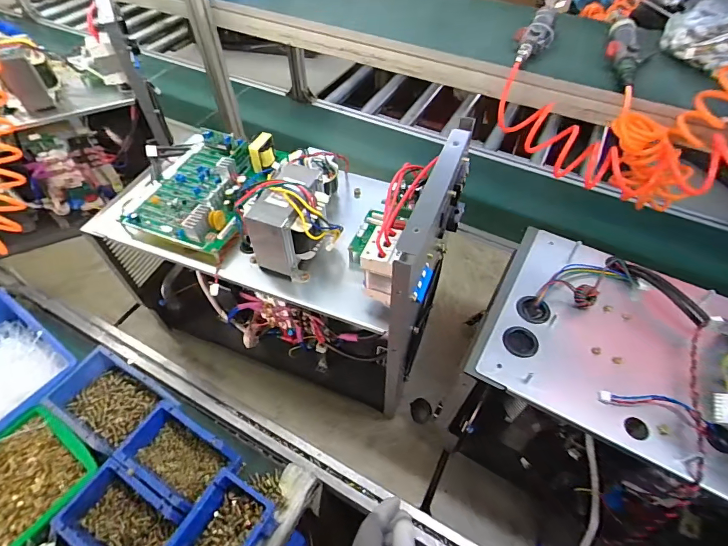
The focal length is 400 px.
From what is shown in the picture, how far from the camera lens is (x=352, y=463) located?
2.235ft

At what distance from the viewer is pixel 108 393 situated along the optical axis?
2.293 feet

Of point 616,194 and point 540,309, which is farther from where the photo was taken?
point 616,194

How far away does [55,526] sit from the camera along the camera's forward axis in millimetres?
547

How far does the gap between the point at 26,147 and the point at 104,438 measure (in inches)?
25.83

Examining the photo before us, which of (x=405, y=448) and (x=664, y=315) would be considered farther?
(x=405, y=448)

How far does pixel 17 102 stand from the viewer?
2.640 feet

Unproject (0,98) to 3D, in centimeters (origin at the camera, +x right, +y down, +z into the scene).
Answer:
(-69.0, -33.2, 76.2)

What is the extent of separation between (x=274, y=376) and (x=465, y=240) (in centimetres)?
56.3

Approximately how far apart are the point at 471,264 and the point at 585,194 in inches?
15.38

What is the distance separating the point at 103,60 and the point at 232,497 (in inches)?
33.36

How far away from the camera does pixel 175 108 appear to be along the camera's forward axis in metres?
1.489

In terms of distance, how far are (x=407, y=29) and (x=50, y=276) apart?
3.646ft

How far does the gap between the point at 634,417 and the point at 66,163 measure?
116.1cm

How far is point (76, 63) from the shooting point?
33.39 inches

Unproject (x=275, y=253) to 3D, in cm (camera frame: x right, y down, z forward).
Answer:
(-11.4, -2.5, 51.8)

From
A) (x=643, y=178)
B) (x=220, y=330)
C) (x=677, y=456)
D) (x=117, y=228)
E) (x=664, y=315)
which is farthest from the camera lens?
(x=220, y=330)

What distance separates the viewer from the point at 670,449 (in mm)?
416

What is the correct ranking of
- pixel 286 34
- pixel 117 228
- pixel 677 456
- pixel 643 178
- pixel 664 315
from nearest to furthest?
pixel 677 456 → pixel 664 315 → pixel 117 228 → pixel 643 178 → pixel 286 34

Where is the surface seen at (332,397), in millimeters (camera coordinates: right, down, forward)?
(-60, 236, 761)

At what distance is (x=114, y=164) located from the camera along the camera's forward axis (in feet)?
3.202

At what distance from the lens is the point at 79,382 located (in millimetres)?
689

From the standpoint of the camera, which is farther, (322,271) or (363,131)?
(363,131)
